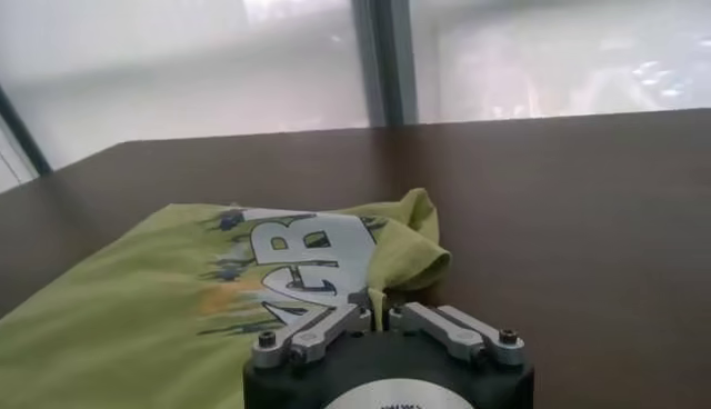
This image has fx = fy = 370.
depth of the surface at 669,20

Roughly 21.0 in

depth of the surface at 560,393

Roughly 6.2 in

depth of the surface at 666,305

Roughly 7.4 in

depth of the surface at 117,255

Roughly 12.5 in

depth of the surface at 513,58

Roughly 24.6 in

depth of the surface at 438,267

Roughly 10.0 in

